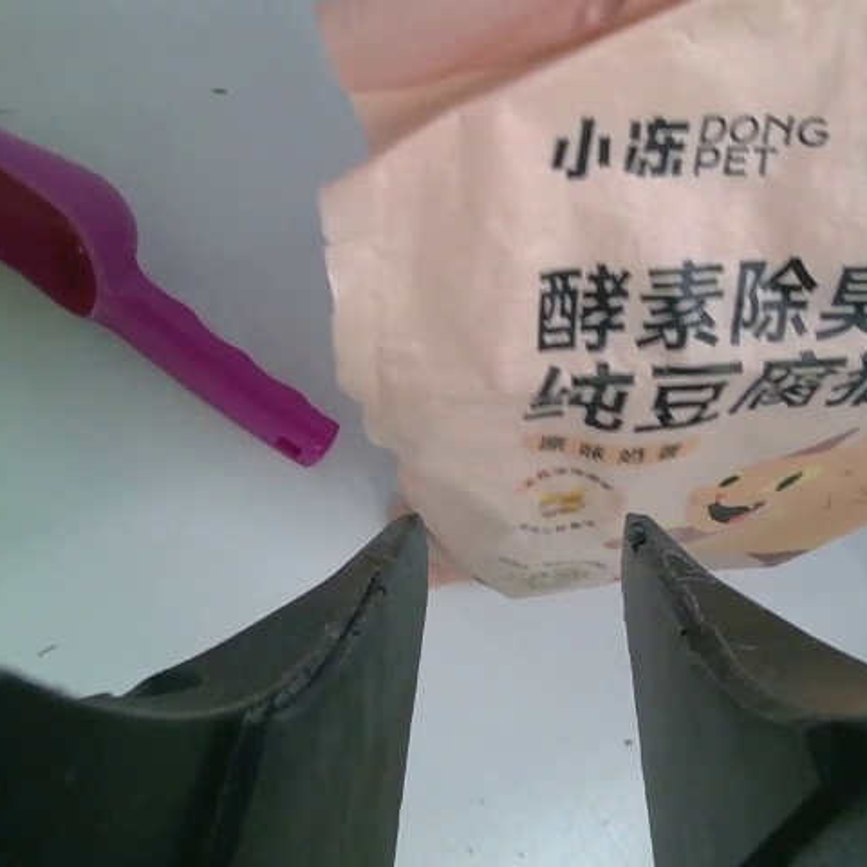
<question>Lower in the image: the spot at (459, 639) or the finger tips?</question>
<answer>the spot at (459, 639)</answer>
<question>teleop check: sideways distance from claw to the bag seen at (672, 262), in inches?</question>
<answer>right by 1.4</answer>
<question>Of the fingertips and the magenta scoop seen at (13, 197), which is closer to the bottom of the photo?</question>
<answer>the fingertips</answer>
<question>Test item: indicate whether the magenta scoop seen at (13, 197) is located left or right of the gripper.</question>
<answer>left</answer>
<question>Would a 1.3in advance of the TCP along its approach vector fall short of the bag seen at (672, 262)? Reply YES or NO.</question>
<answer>YES</answer>
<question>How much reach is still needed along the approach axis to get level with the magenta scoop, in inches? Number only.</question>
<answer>7.2</answer>
